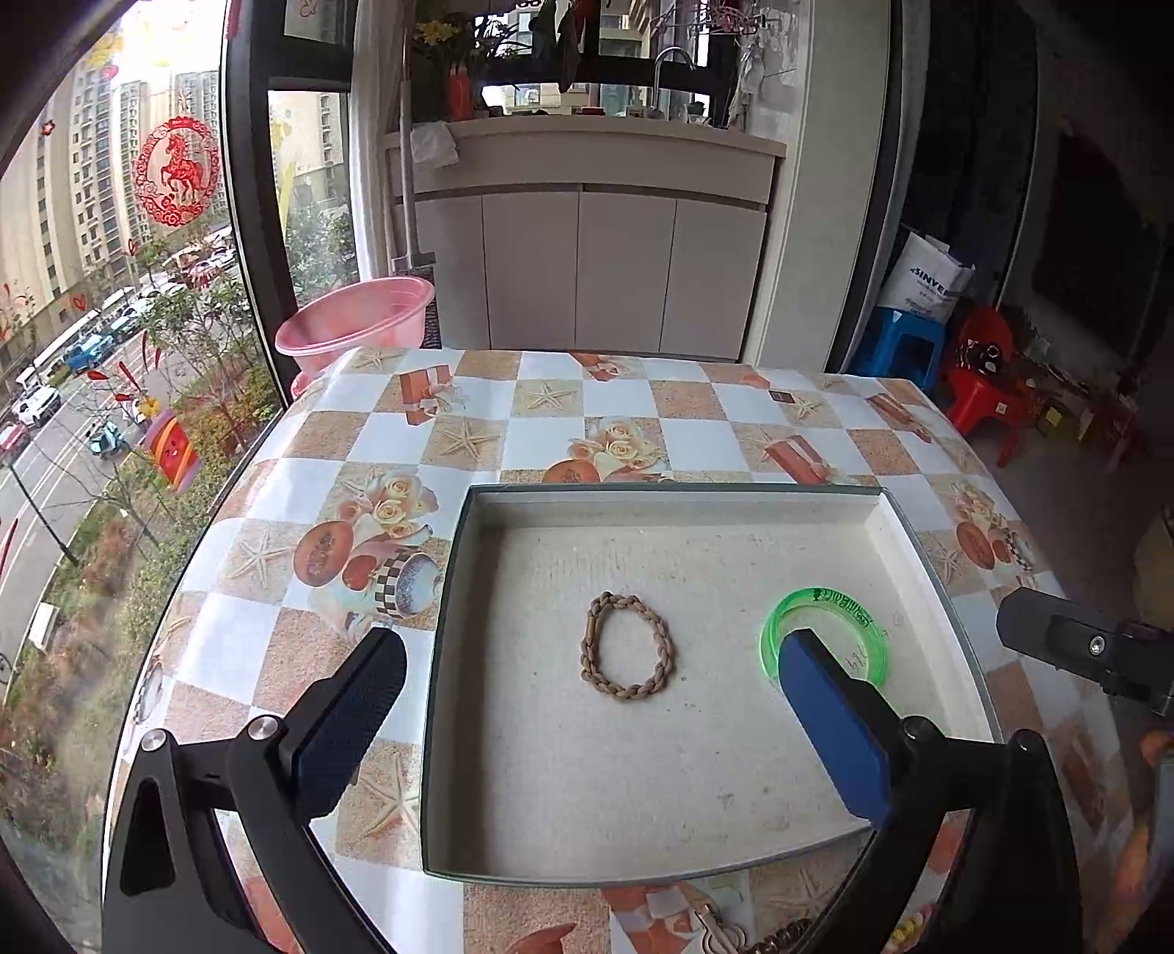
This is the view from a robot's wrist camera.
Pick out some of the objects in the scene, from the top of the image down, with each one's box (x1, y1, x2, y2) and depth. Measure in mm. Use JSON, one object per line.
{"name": "white cloth", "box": [412, 122, 459, 169], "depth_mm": 920}
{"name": "white plastic bag", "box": [876, 232, 974, 322], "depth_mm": 1077}
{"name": "pink plastic basin", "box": [274, 276, 435, 379], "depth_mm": 986}
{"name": "blue plastic stool", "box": [850, 307, 946, 392], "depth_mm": 1311}
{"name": "white shallow box", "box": [422, 484, 1000, 885], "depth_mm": 178}
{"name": "green plastic bracelet", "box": [759, 588, 887, 688], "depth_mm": 217}
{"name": "brown braided bracelet", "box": [580, 591, 674, 701], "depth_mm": 212}

